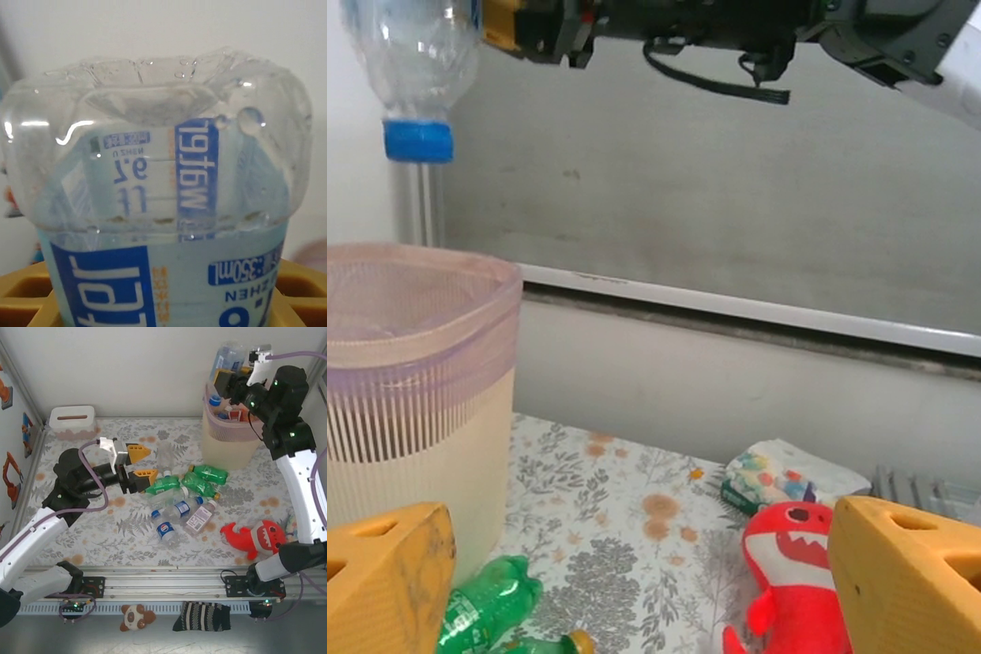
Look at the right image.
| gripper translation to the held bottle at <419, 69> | Left by 0.107 m, up by 0.074 m, forward by 0.216 m. |
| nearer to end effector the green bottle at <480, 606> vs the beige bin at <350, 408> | The beige bin. |
